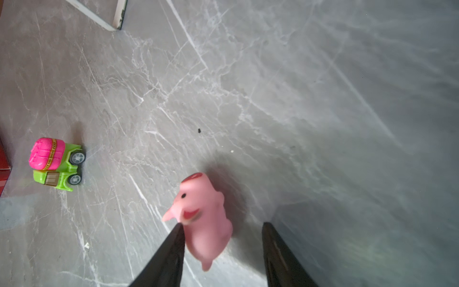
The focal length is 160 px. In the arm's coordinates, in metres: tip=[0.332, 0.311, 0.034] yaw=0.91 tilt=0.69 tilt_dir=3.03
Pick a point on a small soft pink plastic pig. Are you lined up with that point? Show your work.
Small soft pink plastic pig: at (196, 209)
Going straight down, the gripper lands at: (222, 230)
Error right in the picture ≈ -0.010 m
Error up in the picture ≈ 0.014 m
Picture right, in the arm's axes = (cos(yaw), sin(yaw)) = (cos(0.91), sin(0.91)) = (0.614, 0.790)
Picture up, in the arm's axes = (-sin(yaw), cos(yaw)) = (-0.790, 0.614)
Move = error right · picture right + error up · picture up = -0.010 · (0.614, 0.790) + 0.014 · (-0.790, 0.614) = (-0.017, 0.001) m
New position = tip + move = (0.332, 0.311) + (-0.017, 0.001) = (0.315, 0.312) m
Length of the move = √((-0.017)² + 0.001²) = 0.017 m
Lined up (within 0.02 m)? 0.017 < 0.02, so yes
